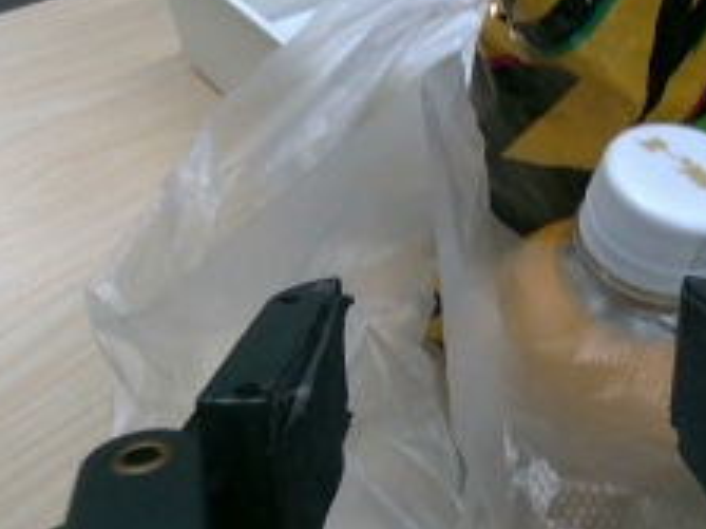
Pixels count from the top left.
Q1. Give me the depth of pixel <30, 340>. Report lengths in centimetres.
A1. About 30.0cm.

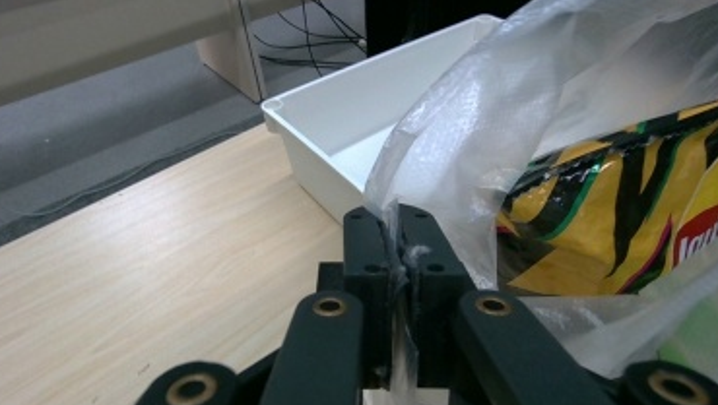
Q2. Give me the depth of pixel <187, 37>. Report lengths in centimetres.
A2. About 148.4cm.

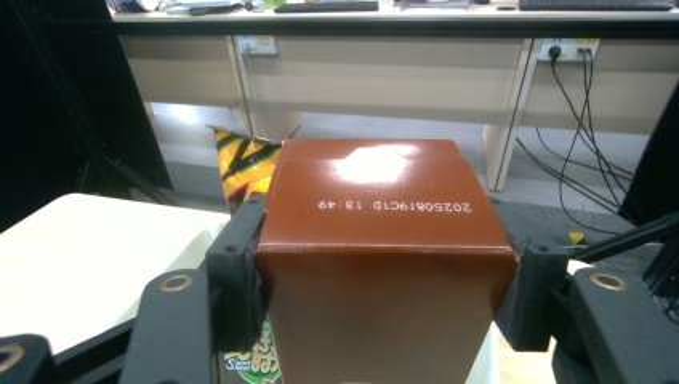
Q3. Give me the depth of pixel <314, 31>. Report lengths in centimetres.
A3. About 95.6cm.

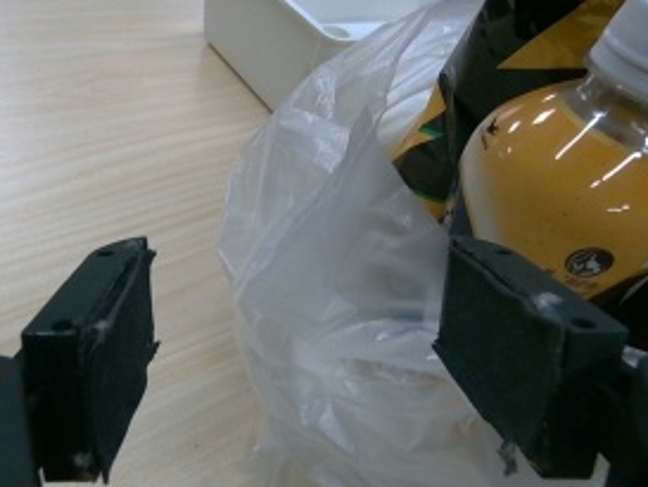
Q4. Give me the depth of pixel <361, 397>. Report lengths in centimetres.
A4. About 12.0cm.

